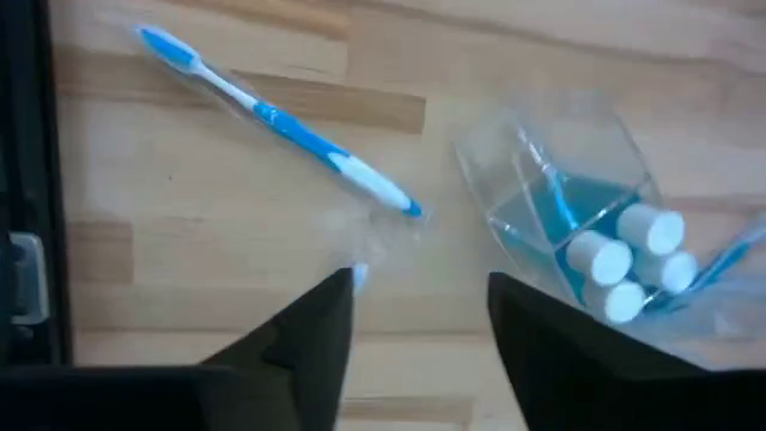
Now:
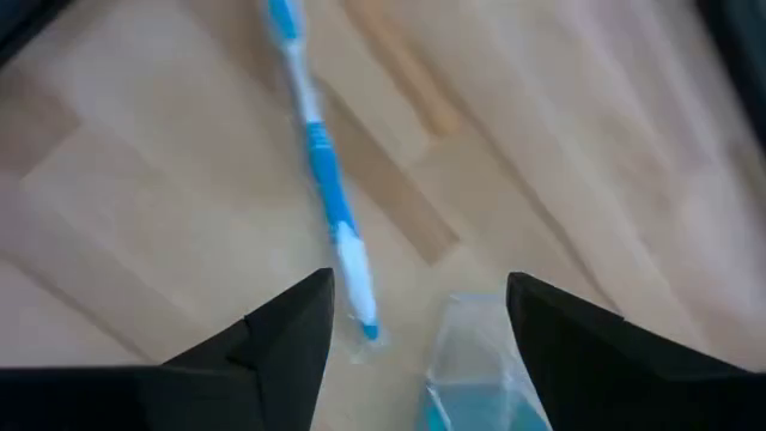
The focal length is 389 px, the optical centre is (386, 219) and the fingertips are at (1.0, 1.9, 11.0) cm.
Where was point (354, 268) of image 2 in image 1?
[365, 177]
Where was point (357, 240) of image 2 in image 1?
[351, 157]
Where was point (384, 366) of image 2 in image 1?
[444, 230]
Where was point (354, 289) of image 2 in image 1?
[376, 190]
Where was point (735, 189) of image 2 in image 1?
out of view
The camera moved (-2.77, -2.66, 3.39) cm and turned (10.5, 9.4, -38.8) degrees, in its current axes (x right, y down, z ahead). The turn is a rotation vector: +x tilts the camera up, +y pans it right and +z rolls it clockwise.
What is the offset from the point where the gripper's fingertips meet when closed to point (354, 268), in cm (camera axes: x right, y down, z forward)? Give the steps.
In image 1: (365, 177)
Lens distortion: small
Without the rotation = (365, 177) rotated by (-10.5, -9.4, 38.8) degrees = (313, 218)
Disparity in y = 218 - 268 = -50 px
Pixels from centre = 218 - 219 = -1 px
Depth = (focal length · move down - pixels from centre · move ahead) / disparity = (389 · (-2.66) - (-1) · 3.39) / (-50) = (-1034.74 - (-3.39)) / (-50) = -1031.35 / (-50) = 20.6 cm
Right of the camera = (x - centre x) · depth / focal length = (354 - 386) · 20.6 / 389 = -1.7 cm
Down from the camera = (y - centre y) · depth / focal length = (268 - 219) · 20.6 / 389 = 2.6 cm
Offset = (right, down, depth) - fingertips = (-1.7, 2.6, 20.6) - (1.0, 1.9, 11.0) = (-2.7, 0.7, 9.6) cm
If I closed now, would that point be between the fingertips? no
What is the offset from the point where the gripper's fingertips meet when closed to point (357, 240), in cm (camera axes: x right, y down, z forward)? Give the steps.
In image 1: (351, 157)
Lens distortion: small
Without the rotation = (351, 157) rotated by (-10.5, -9.4, 38.8) degrees = (315, 194)
Disparity in y = 194 - 240 = -46 px
Pixels from centre = 194 - 219 = -25 px
Depth = (focal length · move down - pixels from centre · move ahead) / disparity = (389 · (-2.66) - (-25) · 3.39) / (-46) = (-1034.74 - (-84.75)) / (-46) = -949.99 / (-46) = 20.7 cm
Right of the camera = (x - centre x) · depth / focal length = (357 - 386) · 20.7 / 389 = -1.5 cm
Down from the camera = (y - centre y) · depth / focal length = (240 - 219) · 20.7 / 389 = 1.1 cm
Offset = (right, down, depth) - fingertips = (-1.5, 1.1, 20.7) - (1.0, 1.9, 11.0) = (-2.5, -0.8, 9.7) cm
If I closed now, would that point be between the fingertips? no
